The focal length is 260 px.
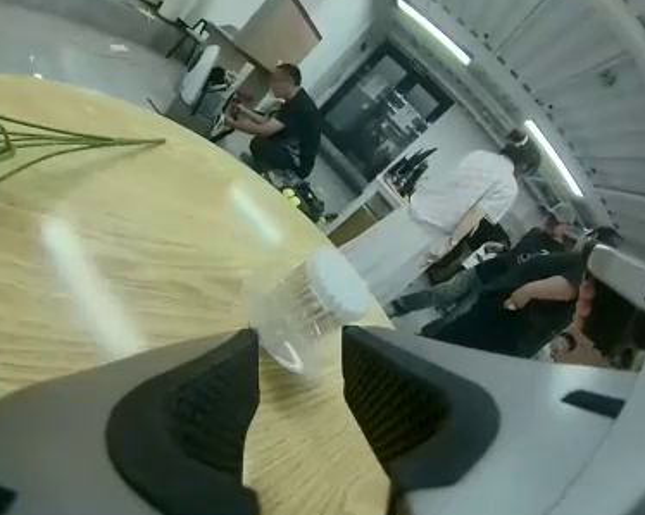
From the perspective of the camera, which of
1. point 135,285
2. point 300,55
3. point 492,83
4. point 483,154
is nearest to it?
point 135,285

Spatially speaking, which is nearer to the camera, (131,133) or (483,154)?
(131,133)

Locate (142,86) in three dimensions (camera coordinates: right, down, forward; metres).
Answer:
(-1.457, -1.339, 1.512)

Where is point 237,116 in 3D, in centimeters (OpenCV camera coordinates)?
(-60.5, -100.3, 161.2)

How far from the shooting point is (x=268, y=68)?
204.1 cm

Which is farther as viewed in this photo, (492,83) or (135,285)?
(492,83)

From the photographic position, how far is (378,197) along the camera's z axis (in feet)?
6.152

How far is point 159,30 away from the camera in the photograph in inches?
74.44

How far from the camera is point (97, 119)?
172 millimetres

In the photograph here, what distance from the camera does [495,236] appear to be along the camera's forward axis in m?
4.668

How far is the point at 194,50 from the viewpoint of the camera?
2.430m

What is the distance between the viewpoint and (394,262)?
1.387 m

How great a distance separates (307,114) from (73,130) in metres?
1.837

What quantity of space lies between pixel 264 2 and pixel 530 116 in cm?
351.5

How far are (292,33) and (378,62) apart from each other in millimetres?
2867

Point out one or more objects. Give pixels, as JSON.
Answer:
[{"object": "container", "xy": [306, 309]}]

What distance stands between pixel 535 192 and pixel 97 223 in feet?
19.569

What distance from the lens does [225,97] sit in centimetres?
142.6
